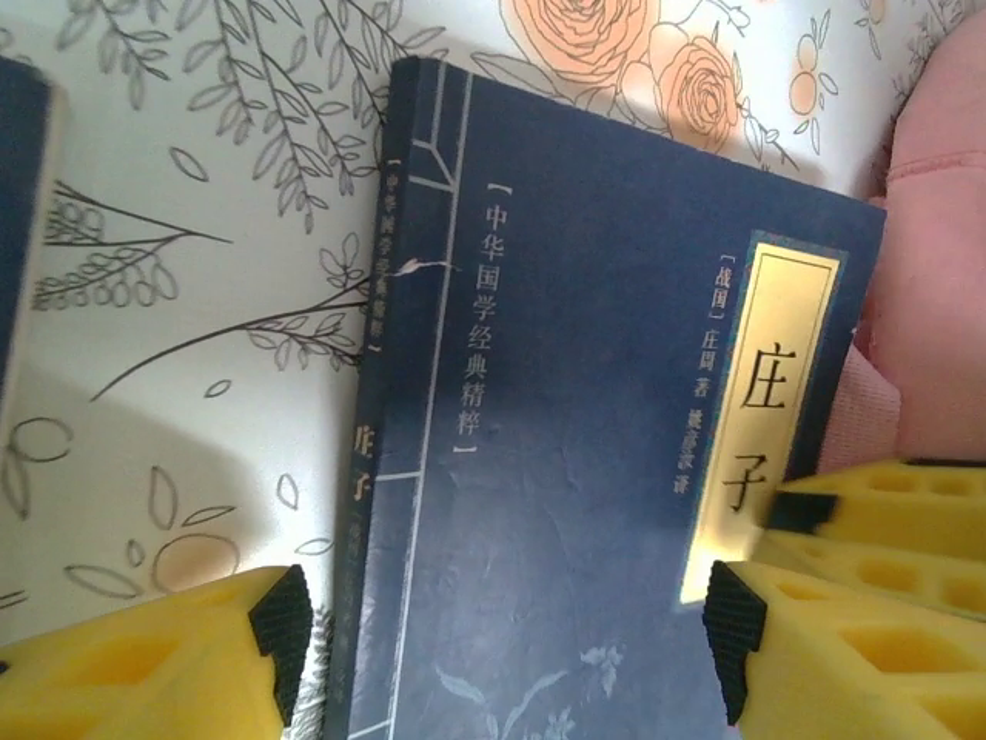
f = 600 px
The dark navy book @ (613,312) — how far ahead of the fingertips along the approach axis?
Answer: 4 cm.
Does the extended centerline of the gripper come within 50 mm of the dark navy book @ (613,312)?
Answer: Yes
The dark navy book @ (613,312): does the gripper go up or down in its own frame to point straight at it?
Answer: Up.
